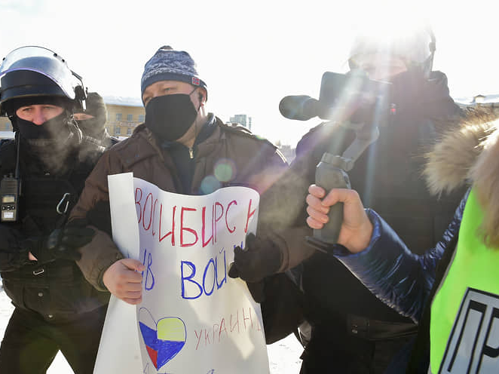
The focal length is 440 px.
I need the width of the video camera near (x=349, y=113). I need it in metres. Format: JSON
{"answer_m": 0.17}
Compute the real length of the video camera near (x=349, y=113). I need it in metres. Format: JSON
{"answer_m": 0.32}
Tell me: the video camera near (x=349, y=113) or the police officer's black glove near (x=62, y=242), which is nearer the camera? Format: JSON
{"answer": "video camera"}
